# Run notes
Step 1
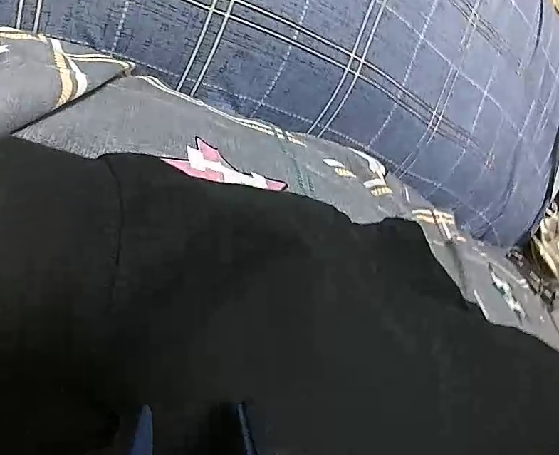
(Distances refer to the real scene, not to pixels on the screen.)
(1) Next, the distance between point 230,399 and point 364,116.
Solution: 42.1 cm
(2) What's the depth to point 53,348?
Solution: 10.0 cm
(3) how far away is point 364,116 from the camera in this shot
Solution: 48.9 cm
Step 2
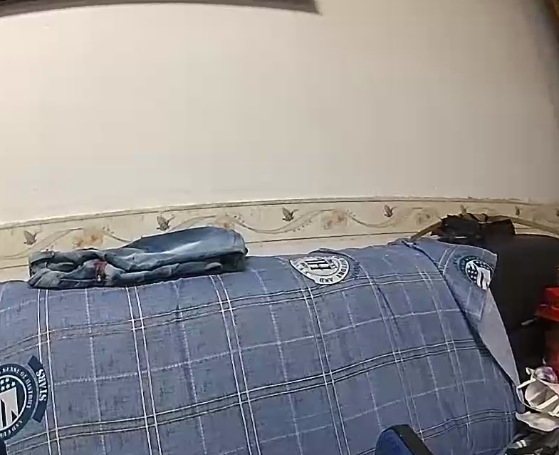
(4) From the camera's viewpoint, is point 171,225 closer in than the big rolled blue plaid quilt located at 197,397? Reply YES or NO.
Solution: NO
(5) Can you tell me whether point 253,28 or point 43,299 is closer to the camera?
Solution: point 43,299
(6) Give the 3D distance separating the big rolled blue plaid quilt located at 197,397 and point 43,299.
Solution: 31.3 cm
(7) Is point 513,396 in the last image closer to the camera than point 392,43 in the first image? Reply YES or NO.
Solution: NO
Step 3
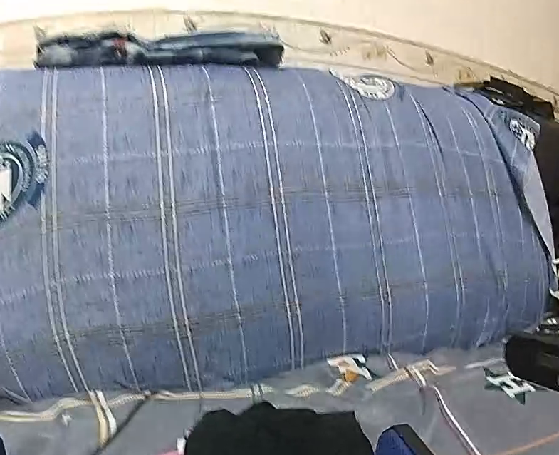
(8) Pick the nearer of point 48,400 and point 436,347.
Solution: point 48,400
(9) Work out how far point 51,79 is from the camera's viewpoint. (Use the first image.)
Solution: 22.7 cm
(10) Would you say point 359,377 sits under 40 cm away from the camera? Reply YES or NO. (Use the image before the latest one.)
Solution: NO
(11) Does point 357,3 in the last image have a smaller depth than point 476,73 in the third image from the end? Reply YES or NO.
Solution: NO
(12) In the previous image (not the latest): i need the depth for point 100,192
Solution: 92.6 cm
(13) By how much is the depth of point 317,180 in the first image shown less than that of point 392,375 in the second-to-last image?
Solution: 41.3 cm
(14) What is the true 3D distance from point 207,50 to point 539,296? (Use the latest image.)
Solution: 79.2 cm
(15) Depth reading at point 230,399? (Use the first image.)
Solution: 12.6 cm
